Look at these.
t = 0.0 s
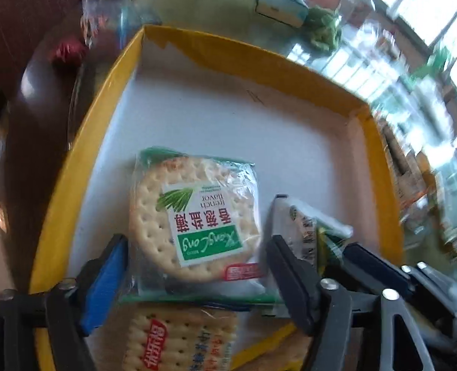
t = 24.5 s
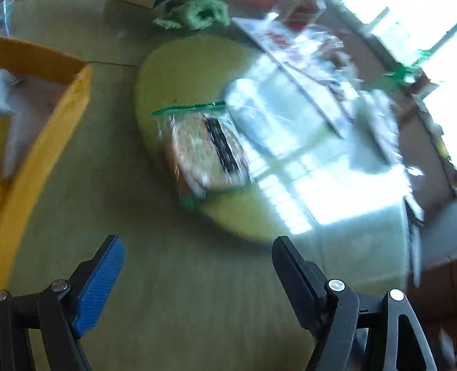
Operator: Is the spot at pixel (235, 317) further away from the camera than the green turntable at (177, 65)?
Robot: No.
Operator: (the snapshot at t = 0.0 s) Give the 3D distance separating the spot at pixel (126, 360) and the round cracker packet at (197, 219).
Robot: About 8.3cm.
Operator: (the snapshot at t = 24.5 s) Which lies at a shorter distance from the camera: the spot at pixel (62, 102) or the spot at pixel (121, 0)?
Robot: The spot at pixel (62, 102).
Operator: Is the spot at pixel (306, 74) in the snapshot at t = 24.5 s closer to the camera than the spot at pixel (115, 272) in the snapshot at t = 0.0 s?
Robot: No.
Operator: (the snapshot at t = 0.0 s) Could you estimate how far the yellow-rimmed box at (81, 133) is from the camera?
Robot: About 9.1cm.
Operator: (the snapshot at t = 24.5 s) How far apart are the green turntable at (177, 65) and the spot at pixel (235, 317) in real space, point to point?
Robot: About 27.8cm.
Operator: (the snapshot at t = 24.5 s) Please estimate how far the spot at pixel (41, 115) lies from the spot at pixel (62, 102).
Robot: About 5.0cm.
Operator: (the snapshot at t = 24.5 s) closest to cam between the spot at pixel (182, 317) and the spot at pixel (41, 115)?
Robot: The spot at pixel (41, 115).
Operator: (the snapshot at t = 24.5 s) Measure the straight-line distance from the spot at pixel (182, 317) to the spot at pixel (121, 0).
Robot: About 41.7cm.
